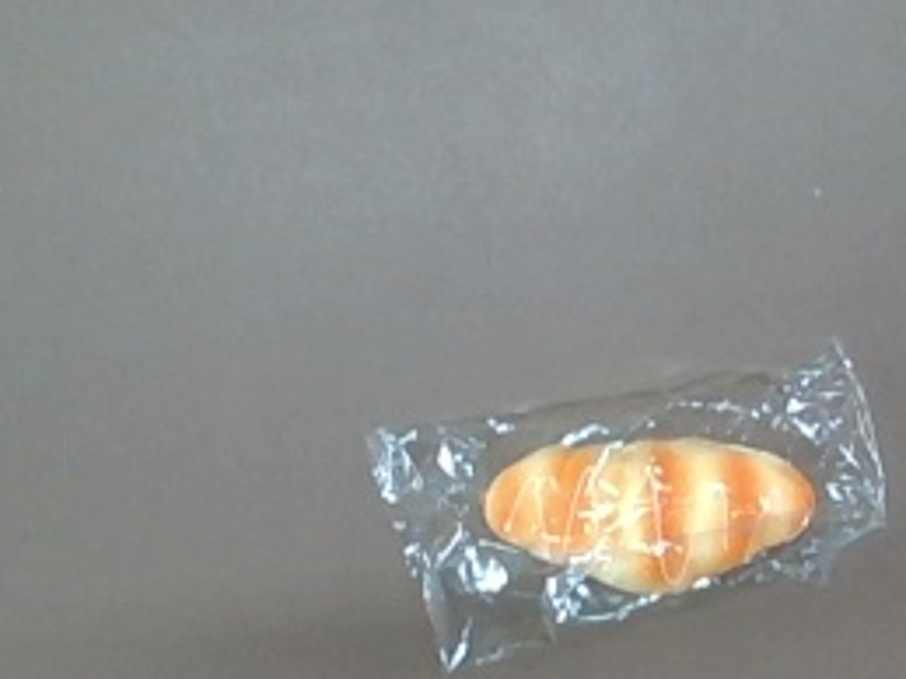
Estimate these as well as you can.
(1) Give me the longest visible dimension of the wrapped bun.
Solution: 0.128 meters
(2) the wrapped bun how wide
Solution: 0.063 meters
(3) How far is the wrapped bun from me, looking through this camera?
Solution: 0.528 meters
